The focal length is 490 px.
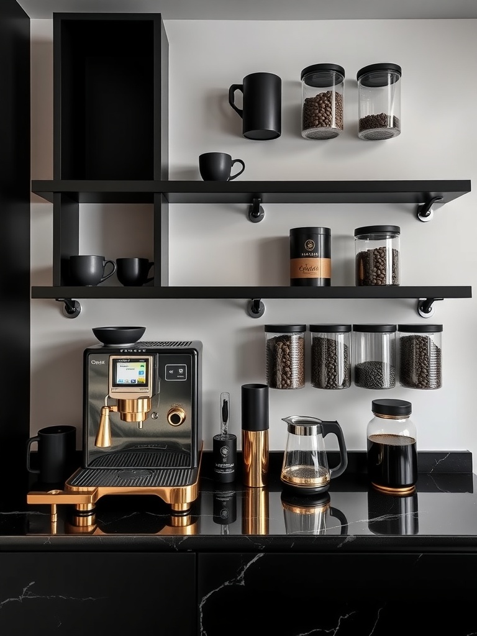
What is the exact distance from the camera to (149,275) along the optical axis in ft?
5.46

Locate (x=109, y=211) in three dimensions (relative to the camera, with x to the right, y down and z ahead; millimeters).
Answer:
(-445, -366, 1676)

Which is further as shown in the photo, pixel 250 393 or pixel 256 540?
pixel 250 393

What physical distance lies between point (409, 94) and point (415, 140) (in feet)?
0.52

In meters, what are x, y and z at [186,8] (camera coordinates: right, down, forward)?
(-0.17, -1.02, 1.61)

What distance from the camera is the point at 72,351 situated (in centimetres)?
170

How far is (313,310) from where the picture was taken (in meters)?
1.69

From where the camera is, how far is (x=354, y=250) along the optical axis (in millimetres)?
1663

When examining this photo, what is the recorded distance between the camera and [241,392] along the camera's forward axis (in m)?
1.55

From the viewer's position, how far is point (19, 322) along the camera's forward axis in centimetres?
159

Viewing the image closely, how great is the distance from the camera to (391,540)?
3.87ft

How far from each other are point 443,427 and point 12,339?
147 cm

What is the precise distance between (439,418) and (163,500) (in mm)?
979

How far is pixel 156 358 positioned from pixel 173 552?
517 millimetres

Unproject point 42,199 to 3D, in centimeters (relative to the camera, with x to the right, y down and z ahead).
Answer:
(-67, -40, 167)

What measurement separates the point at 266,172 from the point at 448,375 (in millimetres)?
941

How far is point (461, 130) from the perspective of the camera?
168 centimetres

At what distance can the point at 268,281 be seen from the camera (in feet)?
5.54

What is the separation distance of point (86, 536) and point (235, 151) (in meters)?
1.26

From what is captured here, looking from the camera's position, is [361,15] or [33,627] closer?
[33,627]

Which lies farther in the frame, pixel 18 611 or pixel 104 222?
pixel 104 222
